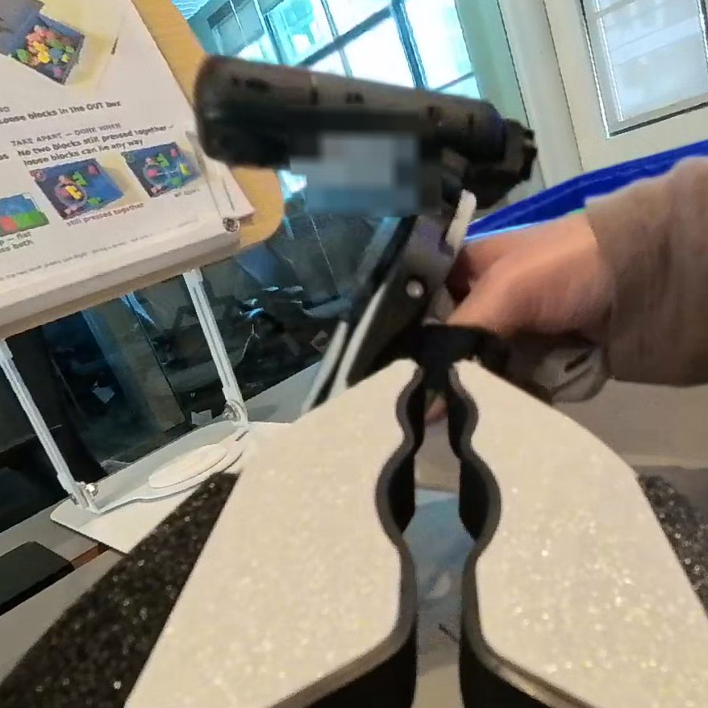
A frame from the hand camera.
point (x=131, y=687) distance from viewpoint: 6.7 cm
more distant: point (x=125, y=271) or point (x=166, y=547): Point (x=125, y=271)
farther from viewpoint point (x=470, y=63) vs point (x=518, y=475): Point (x=470, y=63)
distance camera to point (x=268, y=571): 7.9 cm
viewer distance to point (x=9, y=222): 45.7 cm
